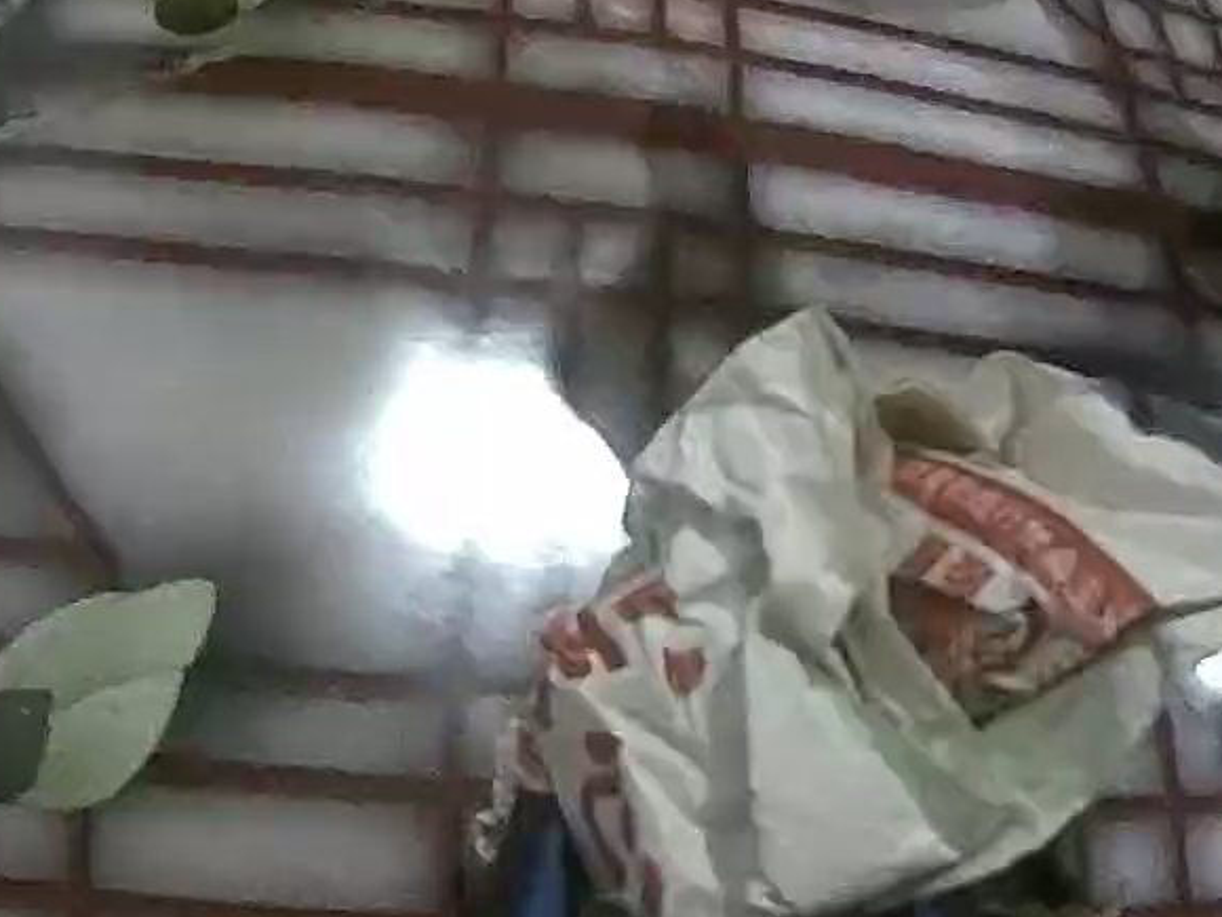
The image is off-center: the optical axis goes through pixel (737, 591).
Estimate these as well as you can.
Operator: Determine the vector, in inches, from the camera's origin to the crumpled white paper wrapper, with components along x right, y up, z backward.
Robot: (0.4, -0.4, -3.8)
